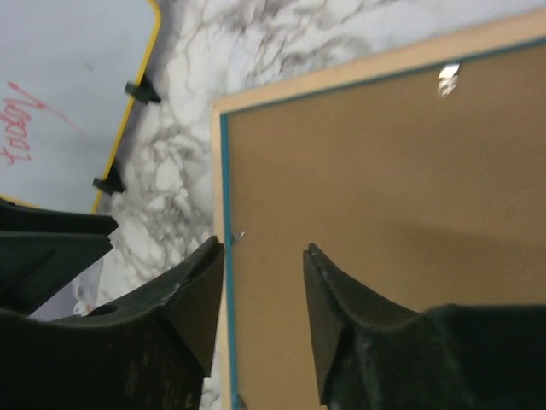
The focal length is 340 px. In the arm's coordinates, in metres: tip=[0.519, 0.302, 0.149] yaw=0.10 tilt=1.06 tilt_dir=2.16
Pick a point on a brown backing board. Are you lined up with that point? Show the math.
Brown backing board: pixel (384, 171)
Where the gripper would land if lowered straight down: (371, 235)
Error right in the picture ~ 0.011 m
Error up in the picture ~ 0.043 m
Picture right, in the arm's axes = (cos(yaw), sin(yaw)) = (cos(0.10), sin(0.10)) = (0.995, 0.100)
Picture up, in the arm's axes = (-sin(yaw), cos(yaw)) = (-0.100, 0.995)
Move = error right * picture right + error up * picture up = 0.011 * (0.995, 0.100) + 0.043 * (-0.100, 0.995) = (0.007, 0.044) m
Target = tip + move = (0.519, 0.302) + (0.007, 0.044) = (0.526, 0.346) m
Distance to move = sqrt(0.007**2 + 0.044**2) = 0.045 m
Lined up (within 0.02 m)? 0.045 >= 0.02, so no
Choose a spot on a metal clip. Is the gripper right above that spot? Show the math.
Metal clip: pixel (446, 79)
Where the gripper would land if lowered straight down: (371, 235)
Error right in the picture ~ 0.052 m
Error up in the picture ~ 0.095 m
Picture right, in the arm's axes = (cos(yaw), sin(yaw)) = (cos(0.10), sin(0.10)) = (0.995, 0.100)
Picture up, in the arm's axes = (-sin(yaw), cos(yaw)) = (-0.100, 0.995)
Move = error right * picture right + error up * picture up = 0.052 * (0.995, 0.100) + 0.095 * (-0.100, 0.995) = (0.042, 0.100) m
Target = tip + move = (0.519, 0.302) + (0.042, 0.100) = (0.561, 0.402) m
Distance to move = sqrt(0.042**2 + 0.100**2) = 0.108 m
Lined up (within 0.02 m)? 0.108 >= 0.02, so no
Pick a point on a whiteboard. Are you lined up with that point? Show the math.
Whiteboard: pixel (68, 85)
Where the gripper would land if lowered straight down: (371, 235)
Error right in the picture ~ -0.338 m
Error up in the picture ~ 0.171 m
Picture right, in the arm's axes = (cos(yaw), sin(yaw)) = (cos(0.10), sin(0.10)) = (0.995, 0.100)
Picture up, in the arm's axes = (-sin(yaw), cos(yaw)) = (-0.100, 0.995)
Move = error right * picture right + error up * picture up = -0.338 * (0.995, 0.100) + 0.171 * (-0.100, 0.995) = (-0.353, 0.136) m
Target = tip + move = (0.519, 0.302) + (-0.353, 0.136) = (0.166, 0.438) m
Distance to move = sqrt((-0.353)**2 + 0.136**2) = 0.378 m
Lined up (within 0.02 m)? 0.378 >= 0.02, so no
